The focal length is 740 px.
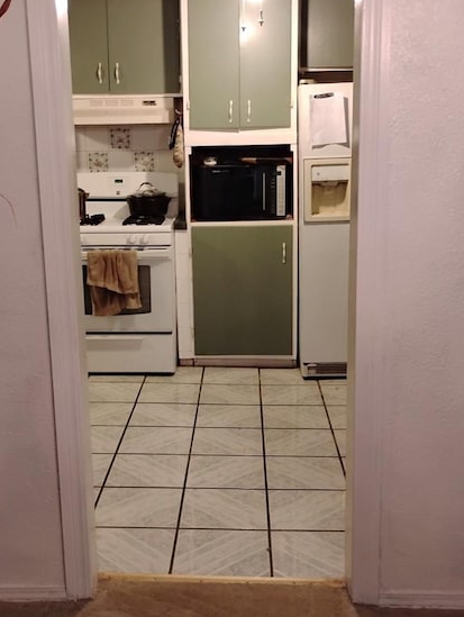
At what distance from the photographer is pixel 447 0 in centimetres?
197

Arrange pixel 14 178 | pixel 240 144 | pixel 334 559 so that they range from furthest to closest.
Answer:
1. pixel 240 144
2. pixel 334 559
3. pixel 14 178

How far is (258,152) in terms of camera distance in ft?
14.9

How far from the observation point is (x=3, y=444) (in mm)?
2242

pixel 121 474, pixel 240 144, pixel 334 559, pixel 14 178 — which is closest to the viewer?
pixel 14 178

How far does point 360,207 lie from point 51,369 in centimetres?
101

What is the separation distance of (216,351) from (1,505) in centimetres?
245

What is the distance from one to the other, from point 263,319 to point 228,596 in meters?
2.35

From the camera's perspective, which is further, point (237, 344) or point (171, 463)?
point (237, 344)

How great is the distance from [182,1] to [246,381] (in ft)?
7.26

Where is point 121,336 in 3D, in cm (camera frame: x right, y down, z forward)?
(-66, 17, 446)

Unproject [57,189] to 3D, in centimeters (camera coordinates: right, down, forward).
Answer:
(-49, -34, 208)

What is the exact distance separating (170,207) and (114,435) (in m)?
1.81

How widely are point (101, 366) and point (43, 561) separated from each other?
88.5 inches

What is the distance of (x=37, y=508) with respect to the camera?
89.6 inches

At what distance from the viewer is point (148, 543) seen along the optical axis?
2672mm

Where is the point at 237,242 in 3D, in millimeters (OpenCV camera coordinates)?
(32, -396, 4447)

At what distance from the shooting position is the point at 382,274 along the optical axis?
2124 mm

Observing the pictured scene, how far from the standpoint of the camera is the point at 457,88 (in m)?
2.02

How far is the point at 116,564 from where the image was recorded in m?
2.53

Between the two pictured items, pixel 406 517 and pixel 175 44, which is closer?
pixel 406 517

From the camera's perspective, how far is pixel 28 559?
2306mm

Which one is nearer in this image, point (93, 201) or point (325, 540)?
point (325, 540)
